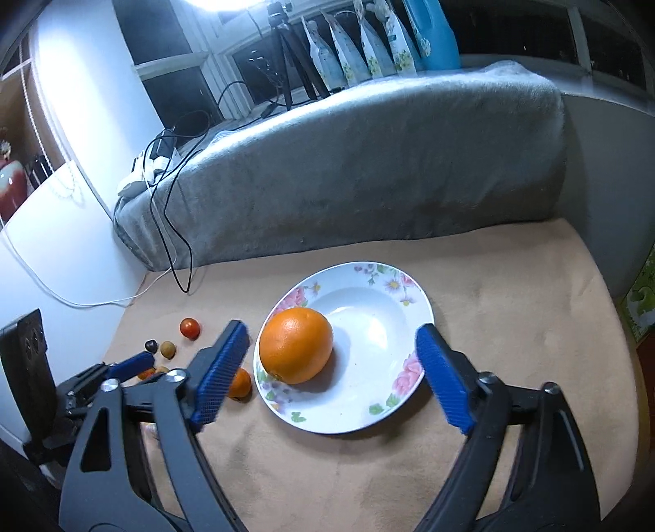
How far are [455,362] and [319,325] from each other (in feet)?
0.48

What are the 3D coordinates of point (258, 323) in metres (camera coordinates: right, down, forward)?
(-0.090, 0.083, 0.305)

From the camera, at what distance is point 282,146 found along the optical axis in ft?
0.86

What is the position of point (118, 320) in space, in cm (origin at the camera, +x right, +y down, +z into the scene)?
(-50.9, 14.9, 43.4)

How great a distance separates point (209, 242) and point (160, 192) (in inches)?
5.07

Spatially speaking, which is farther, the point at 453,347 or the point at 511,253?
the point at 511,253

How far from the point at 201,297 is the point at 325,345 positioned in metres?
0.28

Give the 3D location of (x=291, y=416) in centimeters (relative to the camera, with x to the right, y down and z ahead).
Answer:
(-3.2, 13.0, 17.8)

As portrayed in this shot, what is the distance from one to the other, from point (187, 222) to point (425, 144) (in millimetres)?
385

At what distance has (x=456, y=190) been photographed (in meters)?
0.25

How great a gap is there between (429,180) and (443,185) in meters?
0.02

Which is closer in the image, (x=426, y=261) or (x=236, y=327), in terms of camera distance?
(x=236, y=327)

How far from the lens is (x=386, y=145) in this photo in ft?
0.78

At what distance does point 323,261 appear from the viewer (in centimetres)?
34.8

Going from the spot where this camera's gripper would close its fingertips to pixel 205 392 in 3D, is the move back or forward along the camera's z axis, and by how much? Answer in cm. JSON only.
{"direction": "back", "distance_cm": 6.3}

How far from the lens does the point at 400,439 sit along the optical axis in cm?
15.4

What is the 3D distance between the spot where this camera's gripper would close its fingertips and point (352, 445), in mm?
121

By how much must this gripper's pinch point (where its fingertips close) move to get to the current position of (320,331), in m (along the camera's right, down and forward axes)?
(-0.009, 0.025, 0.080)

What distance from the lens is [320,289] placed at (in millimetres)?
283

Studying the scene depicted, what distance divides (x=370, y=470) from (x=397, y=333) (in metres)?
0.12

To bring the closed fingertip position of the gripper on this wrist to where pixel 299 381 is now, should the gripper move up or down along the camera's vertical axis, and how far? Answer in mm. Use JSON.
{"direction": "down", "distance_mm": 68}

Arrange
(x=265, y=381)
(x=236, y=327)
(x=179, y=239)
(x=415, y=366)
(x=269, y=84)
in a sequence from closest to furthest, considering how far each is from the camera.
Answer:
1. (x=236, y=327)
2. (x=415, y=366)
3. (x=265, y=381)
4. (x=179, y=239)
5. (x=269, y=84)

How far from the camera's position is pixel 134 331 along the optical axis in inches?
15.36

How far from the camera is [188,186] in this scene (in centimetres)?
32.9

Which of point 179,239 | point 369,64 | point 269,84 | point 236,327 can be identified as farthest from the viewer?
point 269,84

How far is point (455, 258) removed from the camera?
0.27m

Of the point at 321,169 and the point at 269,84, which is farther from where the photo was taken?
the point at 269,84
